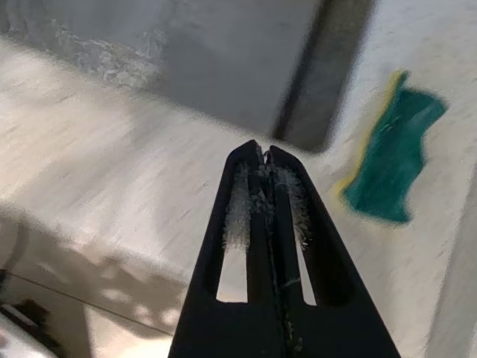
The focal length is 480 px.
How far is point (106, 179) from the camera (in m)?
0.308
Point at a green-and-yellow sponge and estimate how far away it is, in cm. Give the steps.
Position in the image: (393, 160)
Edges: (365, 217), (430, 91)
Size in pixels = √((430 − 365)² + (217 − 91)²) = 142 px
Physical size ≈ 9.9 cm
Distance from the camera = focal length × physical size / size in pixels = 480 × 9.9 / 142 = 33.5 cm
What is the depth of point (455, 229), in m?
0.314
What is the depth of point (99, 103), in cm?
31.8
